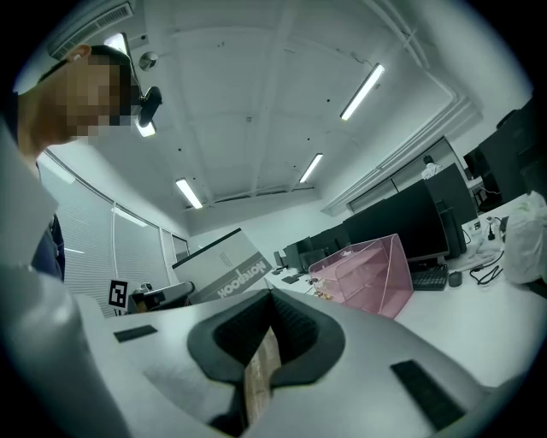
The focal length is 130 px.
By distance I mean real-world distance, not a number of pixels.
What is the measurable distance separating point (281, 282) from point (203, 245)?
2700 mm

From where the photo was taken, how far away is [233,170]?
3.131 m

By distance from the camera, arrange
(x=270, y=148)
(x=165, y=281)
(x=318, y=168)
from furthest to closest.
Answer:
1. (x=318, y=168)
2. (x=270, y=148)
3. (x=165, y=281)

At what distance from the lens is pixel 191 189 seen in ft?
7.152

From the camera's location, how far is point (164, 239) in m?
2.092

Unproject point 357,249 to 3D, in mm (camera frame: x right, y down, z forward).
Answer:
(461, 162, 632)

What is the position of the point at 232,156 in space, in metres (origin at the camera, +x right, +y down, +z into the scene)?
(-0.936, -1.451, 2.689)

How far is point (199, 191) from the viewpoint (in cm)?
339.9

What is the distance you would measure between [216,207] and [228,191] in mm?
635

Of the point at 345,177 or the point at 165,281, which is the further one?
the point at 345,177

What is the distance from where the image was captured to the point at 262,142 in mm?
2451

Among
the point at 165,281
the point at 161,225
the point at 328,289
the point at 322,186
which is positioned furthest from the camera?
the point at 322,186

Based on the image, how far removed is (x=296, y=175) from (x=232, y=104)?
2963 millimetres

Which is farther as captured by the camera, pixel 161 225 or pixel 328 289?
pixel 161 225

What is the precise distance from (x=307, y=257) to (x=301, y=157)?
2890mm

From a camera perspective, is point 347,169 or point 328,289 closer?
point 328,289

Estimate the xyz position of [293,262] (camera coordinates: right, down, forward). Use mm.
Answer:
(264, 573, 1692)

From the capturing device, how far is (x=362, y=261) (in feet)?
1.409

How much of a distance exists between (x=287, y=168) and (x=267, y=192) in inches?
43.10

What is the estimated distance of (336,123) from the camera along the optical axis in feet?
7.855

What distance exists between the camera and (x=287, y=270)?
7.582ft

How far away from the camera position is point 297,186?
4.774 meters

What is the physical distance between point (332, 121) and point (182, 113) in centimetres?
284.0
